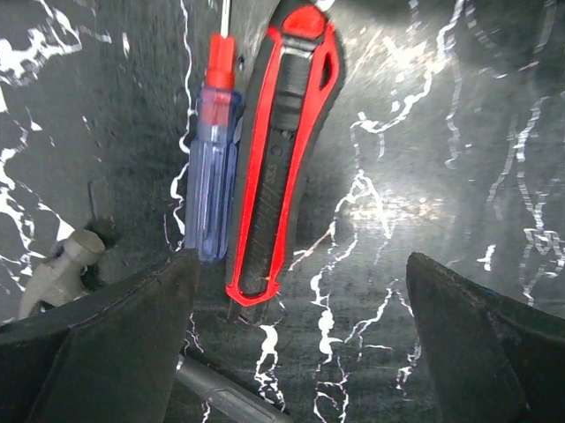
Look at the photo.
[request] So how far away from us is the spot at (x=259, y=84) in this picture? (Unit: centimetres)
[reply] 16.6 cm
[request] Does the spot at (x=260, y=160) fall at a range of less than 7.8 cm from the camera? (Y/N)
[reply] N
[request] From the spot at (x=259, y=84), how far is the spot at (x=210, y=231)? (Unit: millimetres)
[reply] 71 mm
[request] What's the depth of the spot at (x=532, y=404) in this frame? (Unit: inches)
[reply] 2.6 in
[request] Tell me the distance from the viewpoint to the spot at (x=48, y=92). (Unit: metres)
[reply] 0.177 m
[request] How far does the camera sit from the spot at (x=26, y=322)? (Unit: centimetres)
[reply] 8.2 cm
